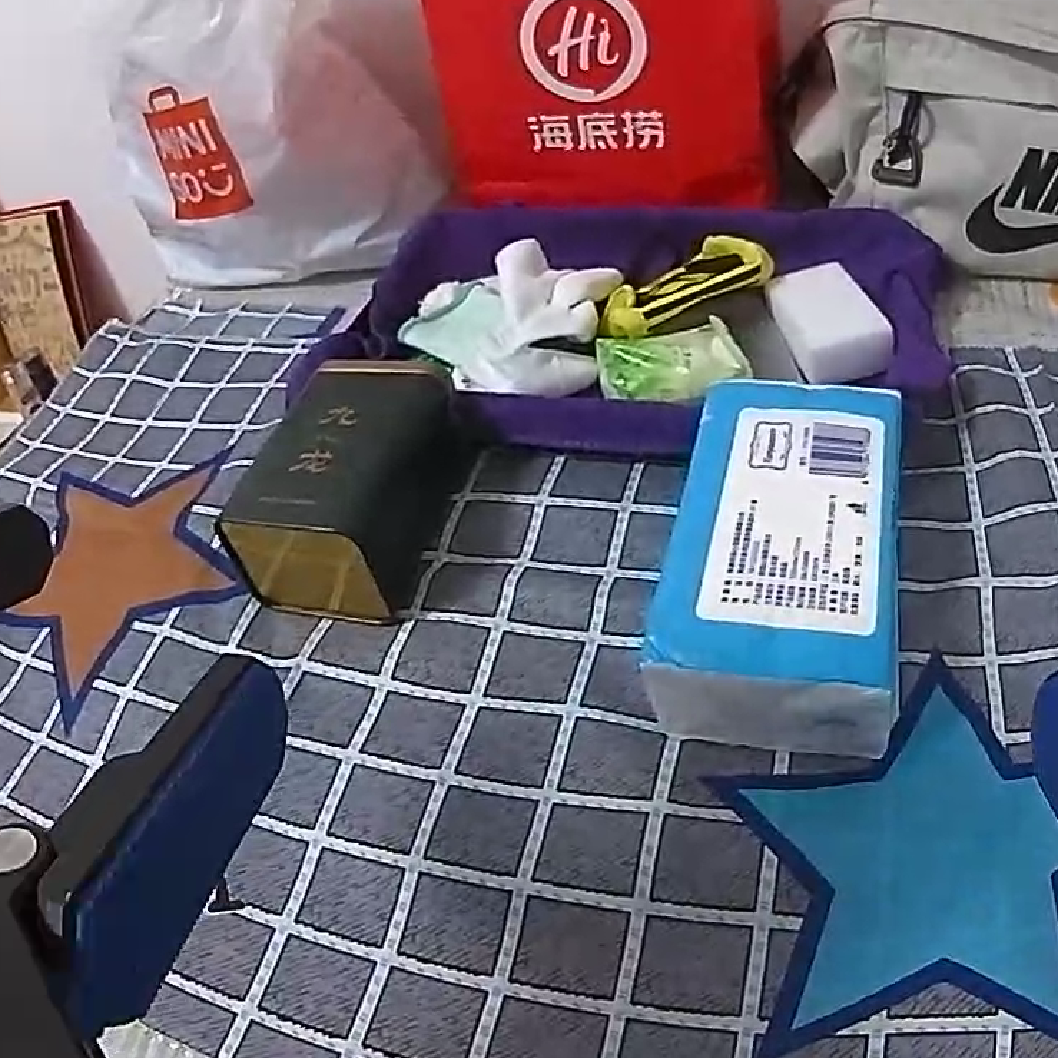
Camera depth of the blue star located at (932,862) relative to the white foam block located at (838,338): closer.
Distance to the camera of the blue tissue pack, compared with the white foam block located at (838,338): closer.
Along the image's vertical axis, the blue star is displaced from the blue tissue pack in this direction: down.
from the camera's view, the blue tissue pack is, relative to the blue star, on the left.
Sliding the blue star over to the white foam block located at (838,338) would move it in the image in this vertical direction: up.
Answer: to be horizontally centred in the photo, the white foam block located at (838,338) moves left.
